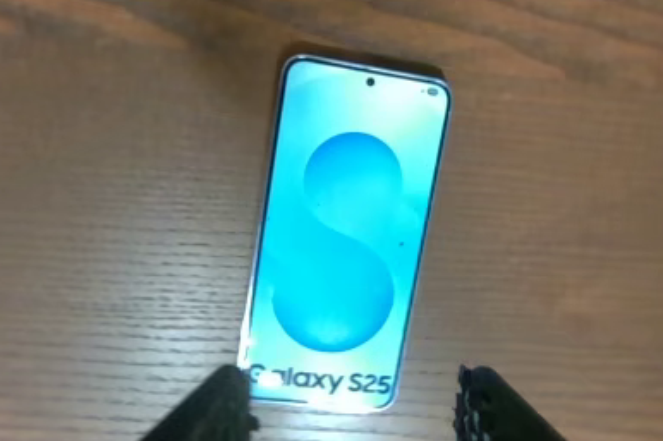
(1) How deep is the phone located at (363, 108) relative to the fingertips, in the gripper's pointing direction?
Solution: ~14 centimeters.
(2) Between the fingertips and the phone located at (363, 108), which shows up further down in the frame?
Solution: The fingertips.
